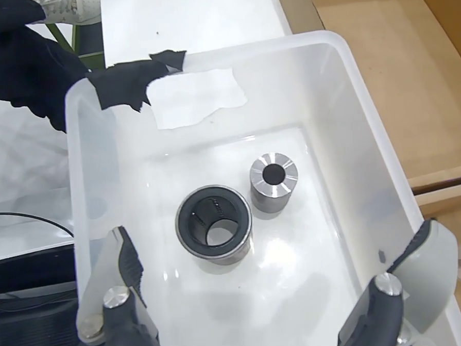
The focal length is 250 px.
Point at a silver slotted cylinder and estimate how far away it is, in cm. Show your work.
Location: (274, 175)
Edges: (250, 183), (296, 183)
Size in pixels = 296 - 250 = 46 px
Physical size ≈ 3.6 cm
Distance = focal length × physical size / size in pixels = 250 × 3.6 / 46 = 19.6 cm
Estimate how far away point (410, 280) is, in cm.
8.4
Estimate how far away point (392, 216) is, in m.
0.15
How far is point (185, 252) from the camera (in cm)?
22.6
